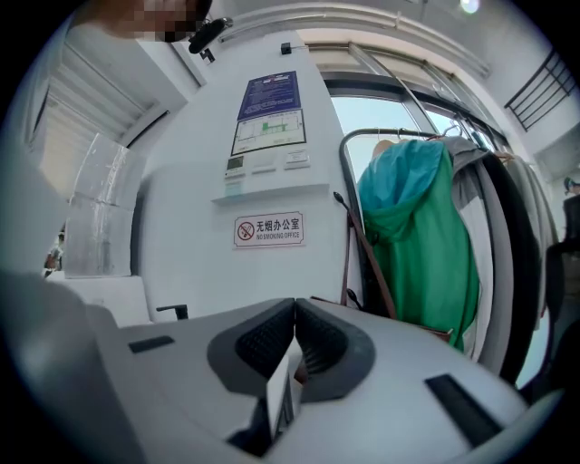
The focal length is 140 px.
i need the depth for point 373,173
Roughly is fine. -> 37cm
Where along the depth axis is point 279,115, counting from the camera? Roughly is fine. -> 47cm
Check whether point 217,178 lies at a greater depth than point 296,352. -> Yes
Let me check the distance from point 241,144 to point 279,115. Roughly is fine. -> 21cm
What's the depth to point 343,188? Roughly is fine. -> 40cm
